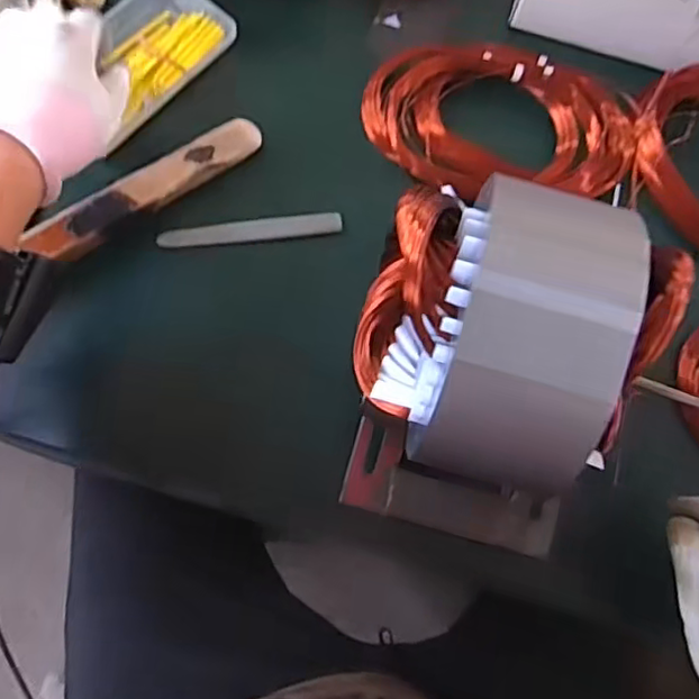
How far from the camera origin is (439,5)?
0.577 meters

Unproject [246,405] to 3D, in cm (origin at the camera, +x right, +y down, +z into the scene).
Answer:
(-7.5, 4.1, 50.9)

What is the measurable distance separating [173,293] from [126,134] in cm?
13.0

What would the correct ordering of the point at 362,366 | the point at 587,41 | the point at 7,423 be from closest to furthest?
the point at 362,366, the point at 7,423, the point at 587,41

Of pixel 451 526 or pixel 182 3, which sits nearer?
pixel 451 526

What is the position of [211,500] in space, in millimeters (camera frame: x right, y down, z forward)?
(-96, 105, 484)

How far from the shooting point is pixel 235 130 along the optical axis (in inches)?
20.36

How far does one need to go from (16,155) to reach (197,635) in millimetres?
404

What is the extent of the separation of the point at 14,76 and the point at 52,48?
0.092 feet

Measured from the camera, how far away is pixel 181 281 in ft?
1.647

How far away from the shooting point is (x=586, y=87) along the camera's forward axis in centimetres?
51.1

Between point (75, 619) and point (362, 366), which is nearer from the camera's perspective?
point (362, 366)

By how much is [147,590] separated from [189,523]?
6.5cm

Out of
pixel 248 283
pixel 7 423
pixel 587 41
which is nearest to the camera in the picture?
pixel 7 423

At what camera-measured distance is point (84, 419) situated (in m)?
0.476

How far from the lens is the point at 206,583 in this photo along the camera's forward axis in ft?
1.991

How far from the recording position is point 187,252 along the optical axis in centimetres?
50.3

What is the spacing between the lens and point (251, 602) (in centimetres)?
62.3

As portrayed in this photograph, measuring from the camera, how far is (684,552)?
1.289ft

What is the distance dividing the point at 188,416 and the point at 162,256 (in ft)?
0.380

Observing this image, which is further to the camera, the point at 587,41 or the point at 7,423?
the point at 587,41

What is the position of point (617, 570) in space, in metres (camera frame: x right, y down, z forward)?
(0.224, 0.185, 0.582)

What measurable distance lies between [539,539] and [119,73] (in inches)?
16.35
